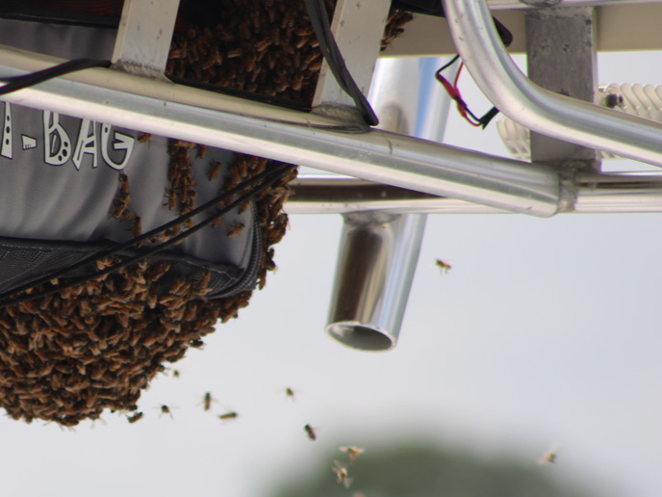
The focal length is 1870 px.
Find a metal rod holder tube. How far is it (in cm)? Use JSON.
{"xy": [385, 234], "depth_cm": 165.7}
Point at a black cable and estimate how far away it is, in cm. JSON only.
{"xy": [131, 260], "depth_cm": 124.8}
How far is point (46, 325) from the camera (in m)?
1.335
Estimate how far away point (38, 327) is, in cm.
134.0
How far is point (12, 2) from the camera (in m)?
1.148
